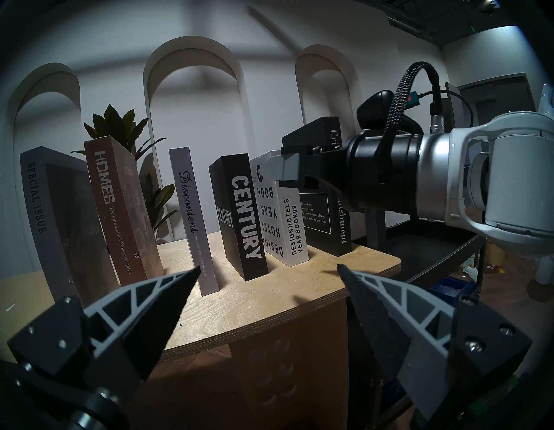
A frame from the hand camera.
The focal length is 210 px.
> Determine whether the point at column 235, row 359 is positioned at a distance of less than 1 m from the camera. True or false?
true
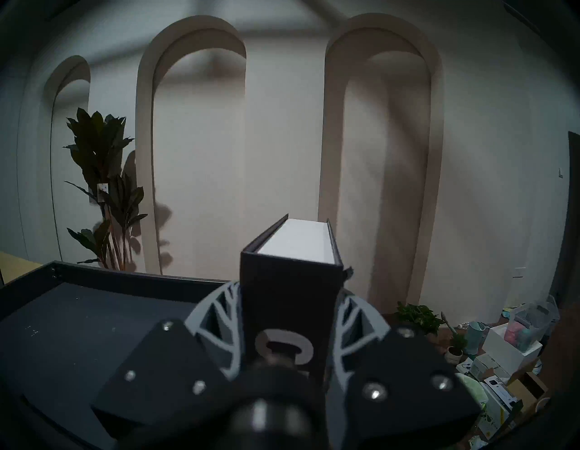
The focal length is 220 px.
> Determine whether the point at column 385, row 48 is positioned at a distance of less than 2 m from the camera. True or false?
true
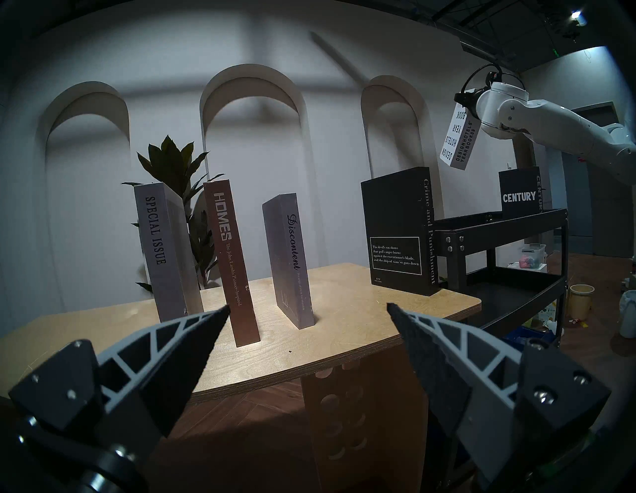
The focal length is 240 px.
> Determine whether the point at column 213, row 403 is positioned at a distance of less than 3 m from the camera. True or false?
true
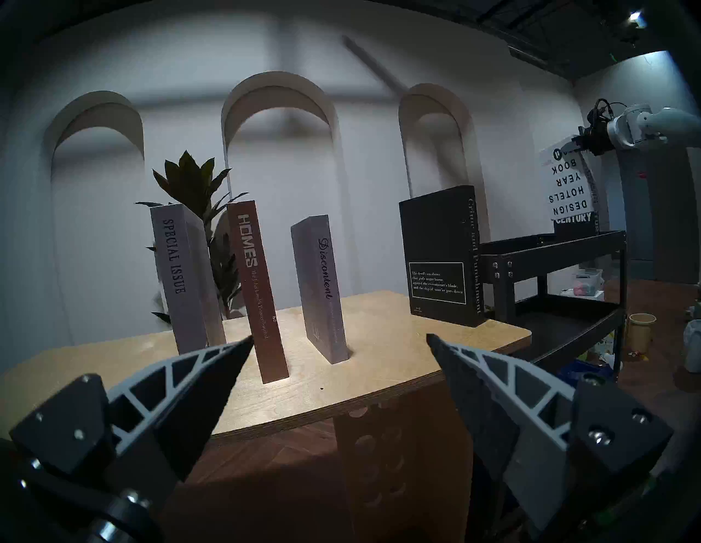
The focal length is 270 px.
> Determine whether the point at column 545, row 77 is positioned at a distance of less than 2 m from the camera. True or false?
false
